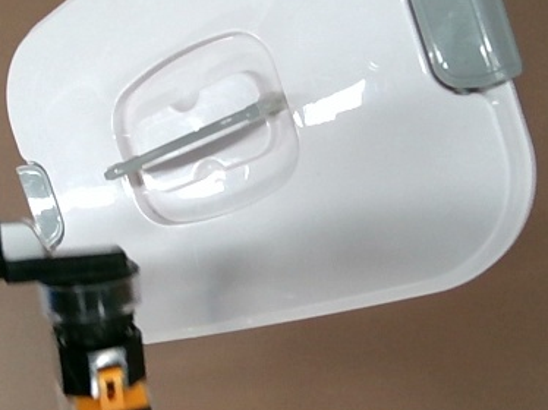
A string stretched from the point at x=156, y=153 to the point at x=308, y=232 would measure 95 millimeters.
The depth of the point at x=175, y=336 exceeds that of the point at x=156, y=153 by 65 millimeters.
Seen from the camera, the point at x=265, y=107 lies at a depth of 301 millimeters.
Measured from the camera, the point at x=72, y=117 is 385 millimeters away.
